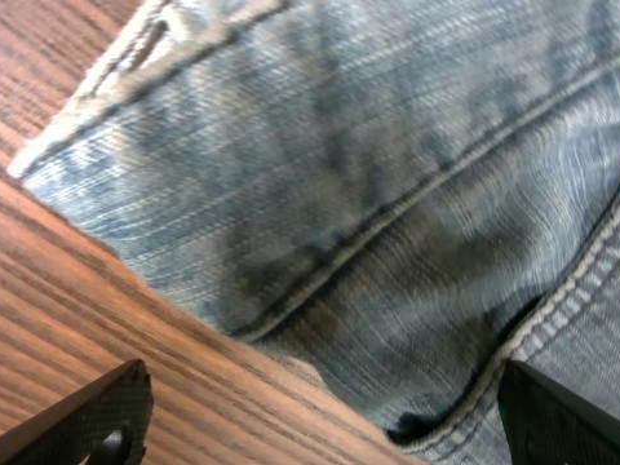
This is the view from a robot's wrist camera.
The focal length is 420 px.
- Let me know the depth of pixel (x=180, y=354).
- 11.4 centimeters
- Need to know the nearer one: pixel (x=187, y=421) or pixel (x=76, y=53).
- pixel (x=76, y=53)
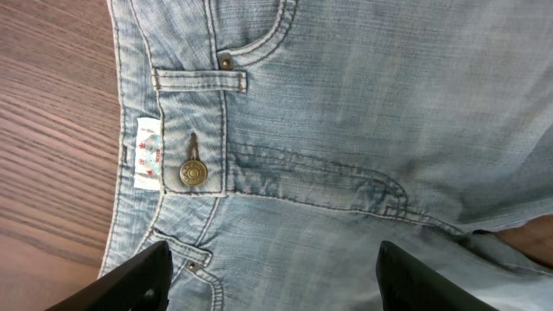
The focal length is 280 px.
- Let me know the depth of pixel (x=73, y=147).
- 18.3 centimeters
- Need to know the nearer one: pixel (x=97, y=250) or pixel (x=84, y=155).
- pixel (x=84, y=155)
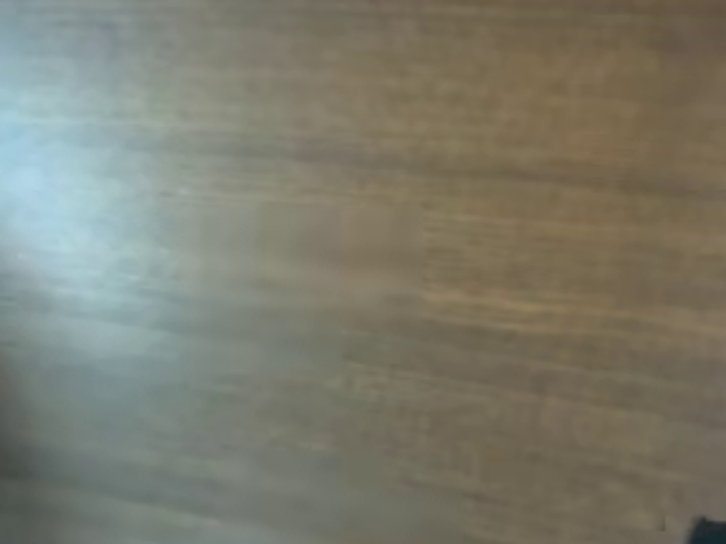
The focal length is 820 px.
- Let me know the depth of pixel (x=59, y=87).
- 32.2 centimeters
